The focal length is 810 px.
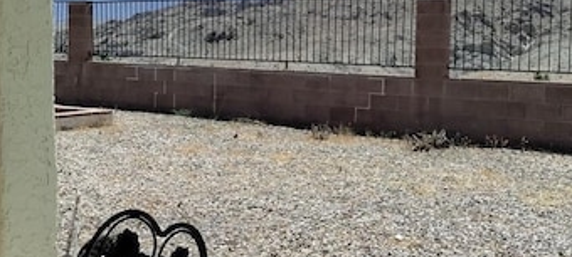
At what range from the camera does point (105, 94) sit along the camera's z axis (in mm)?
14921

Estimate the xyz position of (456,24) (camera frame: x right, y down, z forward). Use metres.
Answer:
(3.12, -1.91, 14.70)

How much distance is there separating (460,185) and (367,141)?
3140 mm

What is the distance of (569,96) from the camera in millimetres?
10415

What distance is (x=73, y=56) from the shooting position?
15256 millimetres

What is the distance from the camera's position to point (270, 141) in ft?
36.1

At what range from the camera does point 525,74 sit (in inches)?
502

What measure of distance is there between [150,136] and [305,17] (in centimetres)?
494

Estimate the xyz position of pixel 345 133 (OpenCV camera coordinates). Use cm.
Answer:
(87, 7, 1175)

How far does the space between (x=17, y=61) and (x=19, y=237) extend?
592mm

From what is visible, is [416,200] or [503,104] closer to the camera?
[416,200]

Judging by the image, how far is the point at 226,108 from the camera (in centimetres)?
1344

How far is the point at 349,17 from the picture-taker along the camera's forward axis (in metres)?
14.3

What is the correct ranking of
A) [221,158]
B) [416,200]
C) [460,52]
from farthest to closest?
[460,52], [221,158], [416,200]

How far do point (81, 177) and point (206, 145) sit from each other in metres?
2.55

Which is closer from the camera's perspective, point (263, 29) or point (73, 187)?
point (73, 187)

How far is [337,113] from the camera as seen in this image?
12220 millimetres

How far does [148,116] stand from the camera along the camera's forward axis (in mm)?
13615

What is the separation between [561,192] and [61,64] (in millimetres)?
10442

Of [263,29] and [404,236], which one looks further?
[263,29]

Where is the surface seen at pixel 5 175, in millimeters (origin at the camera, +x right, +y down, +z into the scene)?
(-901, 151, 2624)

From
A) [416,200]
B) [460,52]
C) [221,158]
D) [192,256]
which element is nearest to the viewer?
[192,256]

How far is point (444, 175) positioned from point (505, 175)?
0.67m
